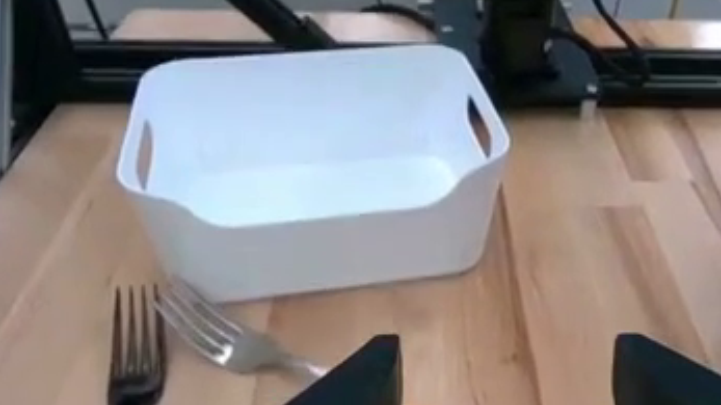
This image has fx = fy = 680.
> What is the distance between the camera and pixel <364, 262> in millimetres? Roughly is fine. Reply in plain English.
The distance from the camera to pixel <364, 262> is 365 millimetres.
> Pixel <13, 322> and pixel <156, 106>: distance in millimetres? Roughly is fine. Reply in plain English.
A string stretched from pixel <13, 322> to pixel <156, 106> would measure 140 millimetres.
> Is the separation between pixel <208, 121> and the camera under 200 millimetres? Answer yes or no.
no
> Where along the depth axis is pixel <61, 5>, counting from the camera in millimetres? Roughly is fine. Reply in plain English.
The camera sees pixel <61, 5> at a depth of 529 millimetres.
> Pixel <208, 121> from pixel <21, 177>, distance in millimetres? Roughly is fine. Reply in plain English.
The actual distance between pixel <208, 121> and pixel <21, 177> is close to 138 millimetres.
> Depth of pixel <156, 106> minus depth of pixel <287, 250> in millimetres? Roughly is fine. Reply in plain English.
With pixel <287, 250> set to zero depth, pixel <156, 106> sits at 64 millimetres.
